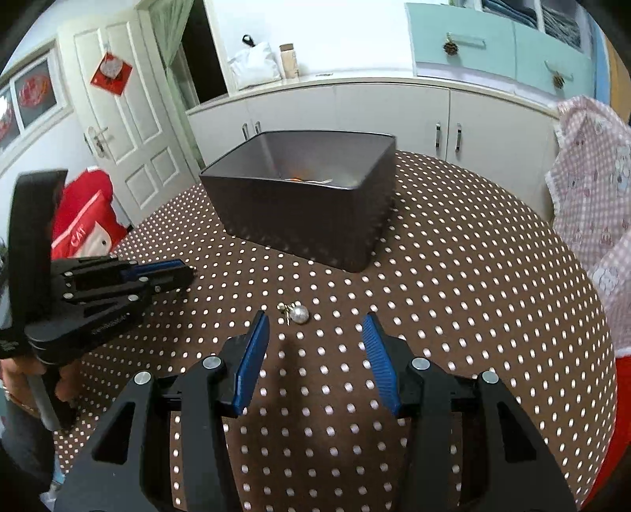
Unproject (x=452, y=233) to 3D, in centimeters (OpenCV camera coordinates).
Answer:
(11.2, -1.9, 17.5)

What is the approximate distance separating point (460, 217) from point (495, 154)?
658 millimetres

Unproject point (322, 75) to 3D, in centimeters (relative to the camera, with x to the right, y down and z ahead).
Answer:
(3.1, -72.4, 78.1)

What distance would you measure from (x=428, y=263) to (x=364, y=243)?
0.052 meters

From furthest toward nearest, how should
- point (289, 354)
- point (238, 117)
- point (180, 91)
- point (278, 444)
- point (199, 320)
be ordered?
point (180, 91) > point (238, 117) > point (199, 320) > point (289, 354) > point (278, 444)

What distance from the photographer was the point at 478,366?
0.104 meters

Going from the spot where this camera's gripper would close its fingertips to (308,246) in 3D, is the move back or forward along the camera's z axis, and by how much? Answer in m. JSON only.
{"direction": "forward", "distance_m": 0.042}

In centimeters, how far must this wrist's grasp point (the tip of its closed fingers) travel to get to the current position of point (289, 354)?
2.5

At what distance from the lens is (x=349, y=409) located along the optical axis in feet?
0.350

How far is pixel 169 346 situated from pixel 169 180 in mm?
2050

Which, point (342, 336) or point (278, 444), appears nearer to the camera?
point (278, 444)

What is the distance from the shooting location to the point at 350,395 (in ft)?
0.364

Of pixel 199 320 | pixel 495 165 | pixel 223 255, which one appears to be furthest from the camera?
pixel 495 165

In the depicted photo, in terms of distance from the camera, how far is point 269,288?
0.556 ft

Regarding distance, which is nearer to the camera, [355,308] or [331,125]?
[355,308]

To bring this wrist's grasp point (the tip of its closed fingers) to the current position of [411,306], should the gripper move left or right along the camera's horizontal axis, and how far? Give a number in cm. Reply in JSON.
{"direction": "right", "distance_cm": 5.8}

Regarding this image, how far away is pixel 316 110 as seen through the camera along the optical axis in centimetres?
73.4

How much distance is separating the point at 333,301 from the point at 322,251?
0.116 ft

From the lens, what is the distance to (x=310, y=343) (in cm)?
13.6

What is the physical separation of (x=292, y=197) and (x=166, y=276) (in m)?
0.114

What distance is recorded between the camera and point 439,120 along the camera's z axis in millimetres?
591

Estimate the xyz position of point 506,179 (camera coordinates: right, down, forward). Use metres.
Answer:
(0.642, -0.263, 0.602)

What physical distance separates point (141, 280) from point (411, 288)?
0.184 m

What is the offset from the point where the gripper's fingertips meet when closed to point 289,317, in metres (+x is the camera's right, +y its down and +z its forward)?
(-0.017, 0.001, 0.021)

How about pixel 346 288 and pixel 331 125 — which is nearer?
pixel 346 288

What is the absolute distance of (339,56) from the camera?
87.9 cm

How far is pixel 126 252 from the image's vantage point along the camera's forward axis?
24.3 cm
